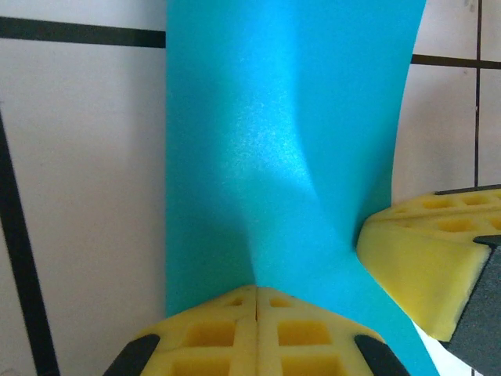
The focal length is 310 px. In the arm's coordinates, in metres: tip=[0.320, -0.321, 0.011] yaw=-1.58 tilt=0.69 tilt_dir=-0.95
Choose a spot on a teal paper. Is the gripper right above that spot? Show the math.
Teal paper: pixel (286, 88)
Where the gripper would land: (250, 300)
Error right in the picture ≈ 0.009 m
Error up in the picture ≈ 0.065 m
Picture right, in the arm's axes = (cos(yaw), sin(yaw)) = (cos(-1.58), sin(-1.58)) = (-0.009, -1.000)
Picture up, in the arm's axes = (-sin(yaw), cos(yaw)) = (1.000, -0.009)
Move = error right × picture right + error up × picture up = 0.009 × (-0.009, -1.000) + 0.065 × (1.000, -0.009) = (0.065, -0.010) m
New position = tip + move = (0.320, -0.321) + (0.065, -0.010) = (0.385, -0.331) m
Length of the move = √(0.065² + (-0.010)²) = 0.066 m
Lined up (within 0.02 m)? 0.066 ≥ 0.02, so no
